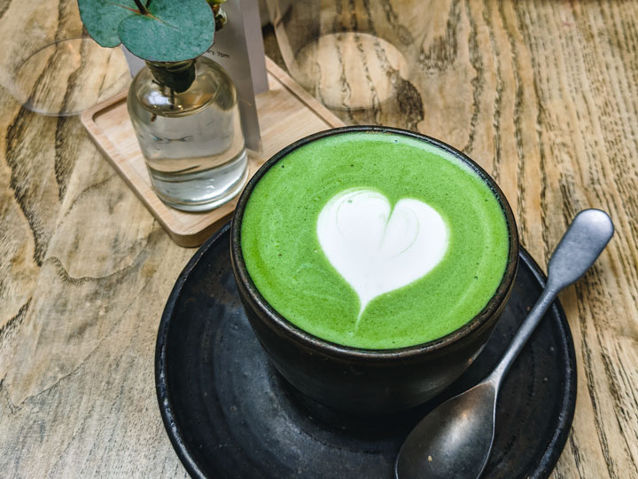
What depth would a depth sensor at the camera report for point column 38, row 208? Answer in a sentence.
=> As far as I can tell, point column 38, row 208 is 43.2 cm from the camera.
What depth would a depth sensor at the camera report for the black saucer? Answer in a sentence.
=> As far as I can tell, the black saucer is 34.0 cm from the camera.
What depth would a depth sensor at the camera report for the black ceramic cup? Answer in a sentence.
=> As far as I can tell, the black ceramic cup is 29.0 cm from the camera.
